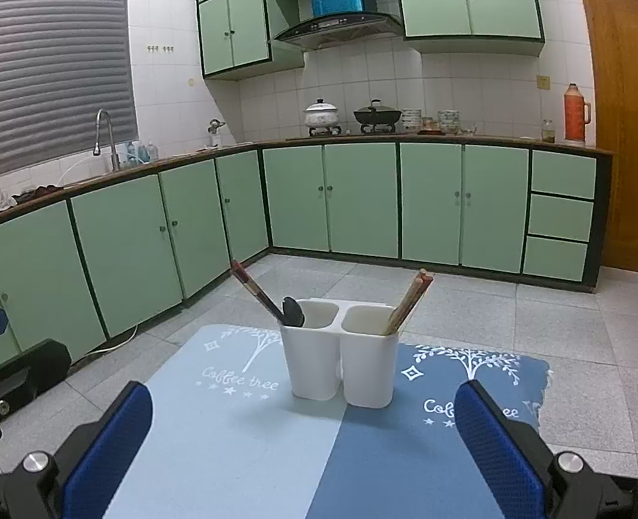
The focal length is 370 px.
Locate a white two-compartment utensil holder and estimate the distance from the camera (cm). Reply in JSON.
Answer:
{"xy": [340, 359], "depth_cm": 46.3}

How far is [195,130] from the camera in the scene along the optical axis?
2.527 metres

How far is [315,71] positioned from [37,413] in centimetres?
274.6

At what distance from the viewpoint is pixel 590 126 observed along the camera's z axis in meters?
1.763

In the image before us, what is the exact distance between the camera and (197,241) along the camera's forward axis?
6.379ft

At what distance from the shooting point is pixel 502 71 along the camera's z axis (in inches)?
76.33

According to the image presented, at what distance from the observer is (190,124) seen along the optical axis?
8.102ft

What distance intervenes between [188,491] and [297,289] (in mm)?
1684

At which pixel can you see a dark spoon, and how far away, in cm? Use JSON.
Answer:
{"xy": [294, 310], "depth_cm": 48.8}

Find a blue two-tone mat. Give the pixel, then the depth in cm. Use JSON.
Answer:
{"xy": [303, 491], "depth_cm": 34.1}

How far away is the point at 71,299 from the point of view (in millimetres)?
1326

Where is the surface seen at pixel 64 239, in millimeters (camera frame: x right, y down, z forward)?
(-1059, -101, 1273)

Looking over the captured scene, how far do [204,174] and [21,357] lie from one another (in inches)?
78.37

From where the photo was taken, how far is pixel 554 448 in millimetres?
838

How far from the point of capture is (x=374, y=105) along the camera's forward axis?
2.132 meters

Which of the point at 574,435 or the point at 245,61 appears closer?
the point at 574,435

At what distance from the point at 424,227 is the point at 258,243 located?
1099 millimetres

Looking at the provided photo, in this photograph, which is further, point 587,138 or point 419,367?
point 587,138

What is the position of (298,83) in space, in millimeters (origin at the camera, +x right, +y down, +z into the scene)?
(-149, -1370, 2636)

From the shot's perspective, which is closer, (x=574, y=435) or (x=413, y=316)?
(x=574, y=435)
